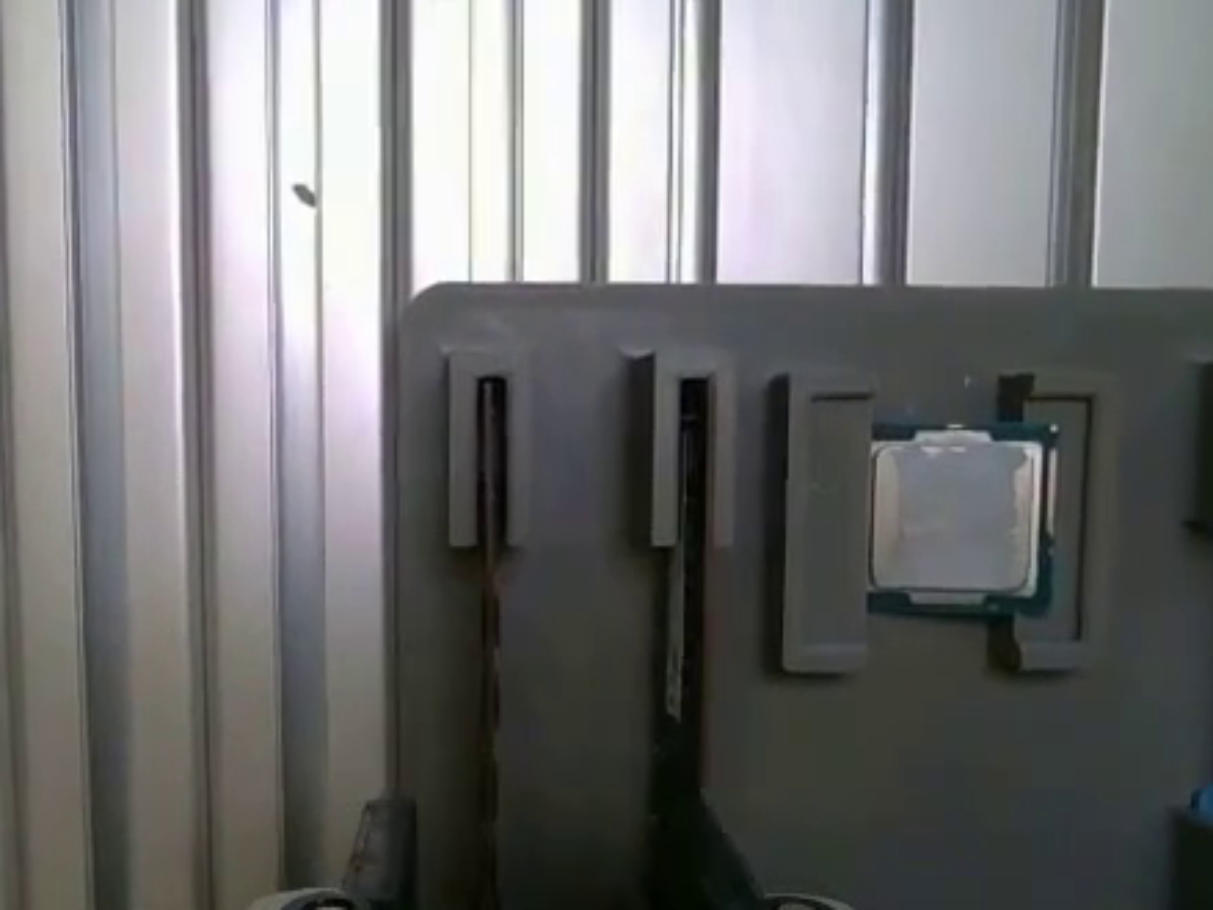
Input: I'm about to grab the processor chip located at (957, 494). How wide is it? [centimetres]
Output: about 3.3cm
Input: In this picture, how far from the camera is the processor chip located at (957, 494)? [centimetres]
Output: about 20.8cm
